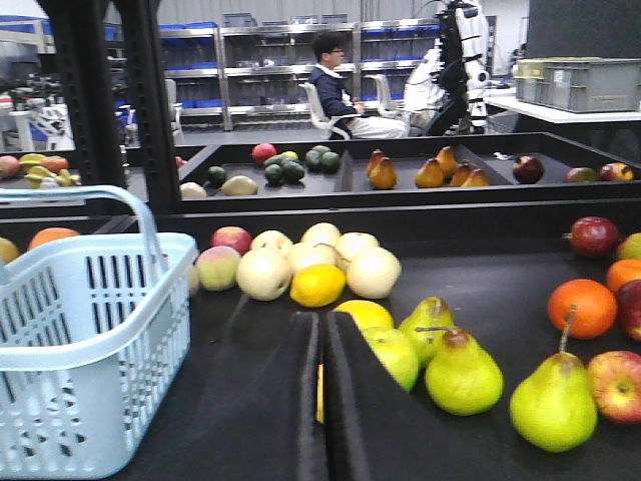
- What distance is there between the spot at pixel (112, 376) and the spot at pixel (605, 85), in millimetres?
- 2353 mm
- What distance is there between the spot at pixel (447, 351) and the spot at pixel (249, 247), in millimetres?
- 487 mm
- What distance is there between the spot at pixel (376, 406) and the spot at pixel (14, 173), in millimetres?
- 1959 mm
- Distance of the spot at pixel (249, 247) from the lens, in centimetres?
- 91.0 cm
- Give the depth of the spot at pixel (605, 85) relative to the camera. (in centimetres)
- 215.9 cm
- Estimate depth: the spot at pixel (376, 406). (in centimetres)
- 7.8 cm
